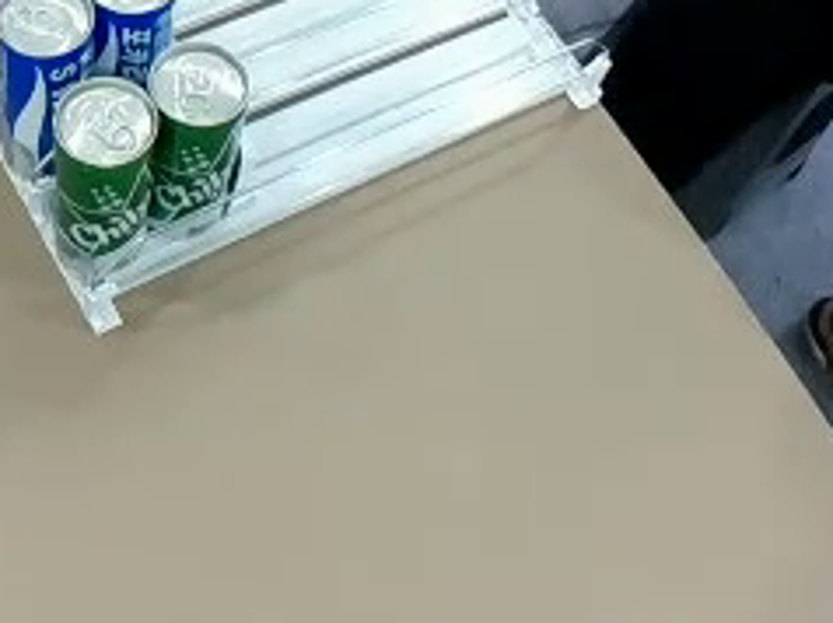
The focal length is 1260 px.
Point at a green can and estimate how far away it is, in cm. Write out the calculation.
Position in the image: (103, 127)
Edges: (59, 166), (149, 170)
Span in the image = √((149 - 59)² + (170 - 166)²) = 90 px
Physical span ≈ 4.6 cm
Distance = focal length × physical span / span in the image = 1260 × 4.6 / 90 = 64.4 cm
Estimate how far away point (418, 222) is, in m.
0.774
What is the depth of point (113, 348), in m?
0.720
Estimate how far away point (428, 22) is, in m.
0.833
